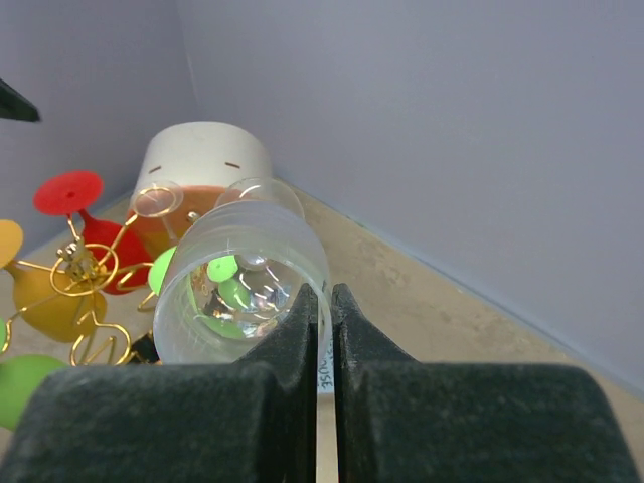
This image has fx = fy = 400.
Query: between the point at <400, 77> and the point at <516, 288> which is further from camera
Return JSON.
Result: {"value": "point at <516, 288>"}
Query: Estimate depth: the point at <276, 296>. Answer in cm. Return JSON.
Result: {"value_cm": 18.4}
Query: Estimate how far the point at <289, 243> lies from the point at <400, 77> in the physical scene. Answer in cm. Return JSON.
Result: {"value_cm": 53.5}
